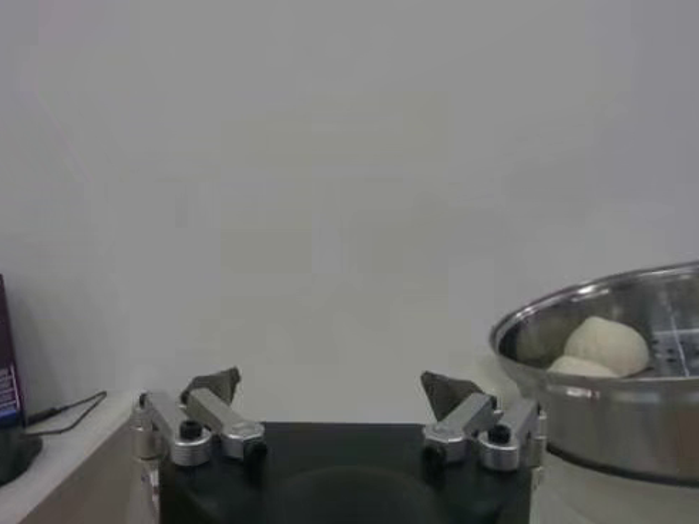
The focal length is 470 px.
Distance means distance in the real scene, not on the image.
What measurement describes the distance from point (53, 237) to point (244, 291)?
0.333m

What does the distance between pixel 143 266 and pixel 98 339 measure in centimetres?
14.7

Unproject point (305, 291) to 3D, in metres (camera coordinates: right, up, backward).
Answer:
(-0.071, -0.046, -0.740)

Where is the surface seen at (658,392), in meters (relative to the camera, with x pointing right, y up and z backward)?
(0.192, -0.081, -0.305)

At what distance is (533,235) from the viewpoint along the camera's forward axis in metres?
0.725

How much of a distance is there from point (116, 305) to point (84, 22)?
1.495 ft

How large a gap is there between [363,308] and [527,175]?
0.315 m

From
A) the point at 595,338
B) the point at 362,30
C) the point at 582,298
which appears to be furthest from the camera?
the point at 362,30

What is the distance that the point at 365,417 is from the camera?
0.754m

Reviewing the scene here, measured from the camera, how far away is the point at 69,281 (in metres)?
0.743

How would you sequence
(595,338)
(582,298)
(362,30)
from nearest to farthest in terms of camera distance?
(595,338)
(582,298)
(362,30)

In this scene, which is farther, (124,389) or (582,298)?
(124,389)

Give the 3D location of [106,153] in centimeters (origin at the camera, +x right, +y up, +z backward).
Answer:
(-39.3, 17.6, -72.5)

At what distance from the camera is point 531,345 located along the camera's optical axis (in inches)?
20.40

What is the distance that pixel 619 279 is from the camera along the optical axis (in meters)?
0.542

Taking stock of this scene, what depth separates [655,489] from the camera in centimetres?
32.6

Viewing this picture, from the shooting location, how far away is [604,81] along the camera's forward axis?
0.700 metres

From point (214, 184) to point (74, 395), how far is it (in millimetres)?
432

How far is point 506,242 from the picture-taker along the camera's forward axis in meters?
0.728

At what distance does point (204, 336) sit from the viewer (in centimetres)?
74.7

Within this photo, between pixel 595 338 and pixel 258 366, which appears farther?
pixel 258 366

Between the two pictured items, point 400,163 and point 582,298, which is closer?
point 582,298

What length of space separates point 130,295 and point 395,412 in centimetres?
47.0
